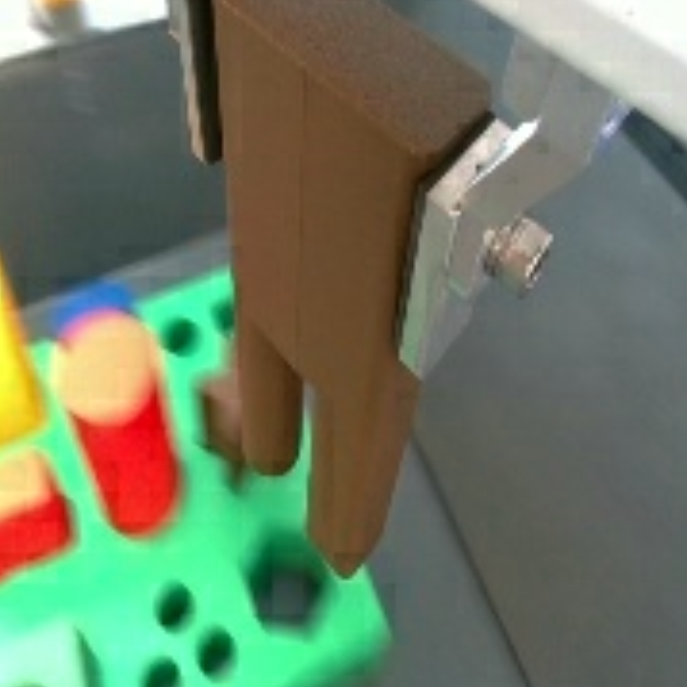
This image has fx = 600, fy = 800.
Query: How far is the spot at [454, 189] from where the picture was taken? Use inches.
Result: 4.1 inches
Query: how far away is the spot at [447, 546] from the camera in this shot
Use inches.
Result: 16.7 inches
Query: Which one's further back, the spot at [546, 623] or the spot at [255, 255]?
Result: the spot at [546, 623]
